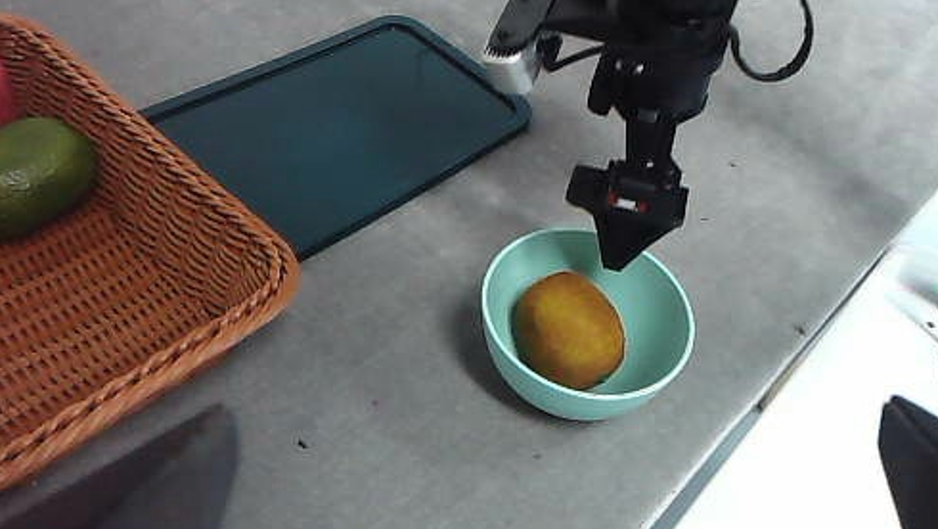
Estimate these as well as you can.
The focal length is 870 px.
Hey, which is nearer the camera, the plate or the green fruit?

green fruit

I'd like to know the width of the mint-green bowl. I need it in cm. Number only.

11.9

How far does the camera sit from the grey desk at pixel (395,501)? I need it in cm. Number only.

43.4

